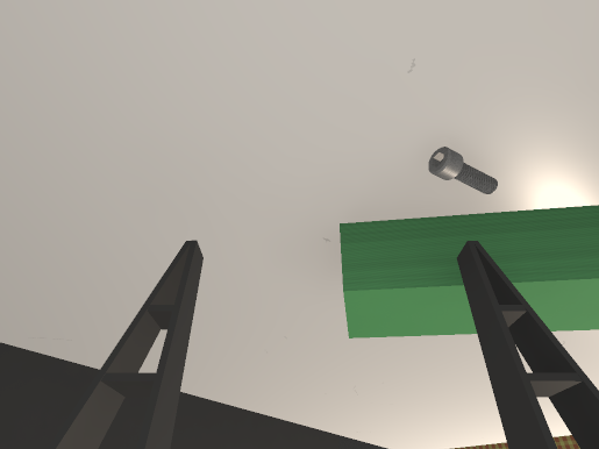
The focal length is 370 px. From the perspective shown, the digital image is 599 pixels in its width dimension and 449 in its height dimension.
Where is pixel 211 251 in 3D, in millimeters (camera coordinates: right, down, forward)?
(-39, 12, 165)

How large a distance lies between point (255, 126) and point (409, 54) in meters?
0.048

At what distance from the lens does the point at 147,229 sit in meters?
0.154

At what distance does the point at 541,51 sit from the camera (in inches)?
3.62

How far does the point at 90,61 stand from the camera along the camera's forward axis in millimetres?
98

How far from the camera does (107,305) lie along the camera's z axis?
208 millimetres

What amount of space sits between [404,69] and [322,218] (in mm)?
65

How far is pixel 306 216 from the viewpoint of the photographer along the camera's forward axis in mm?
145

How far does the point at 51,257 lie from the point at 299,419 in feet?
1.042

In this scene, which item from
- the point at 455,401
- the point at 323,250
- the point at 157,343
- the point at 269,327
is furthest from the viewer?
the point at 455,401

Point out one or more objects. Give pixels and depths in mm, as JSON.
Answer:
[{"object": "bolt", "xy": [460, 171], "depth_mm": 115}, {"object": "block", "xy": [534, 250], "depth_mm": 127}]

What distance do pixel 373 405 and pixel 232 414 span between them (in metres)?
0.242

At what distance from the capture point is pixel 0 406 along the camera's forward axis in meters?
0.342

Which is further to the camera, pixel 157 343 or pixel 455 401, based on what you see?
pixel 455 401

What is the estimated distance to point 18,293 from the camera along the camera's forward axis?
0.201 m

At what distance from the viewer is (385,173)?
126 mm

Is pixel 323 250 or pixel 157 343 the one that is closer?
pixel 323 250

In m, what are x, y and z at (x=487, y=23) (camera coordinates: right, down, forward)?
(0.046, -0.049, 0.087)
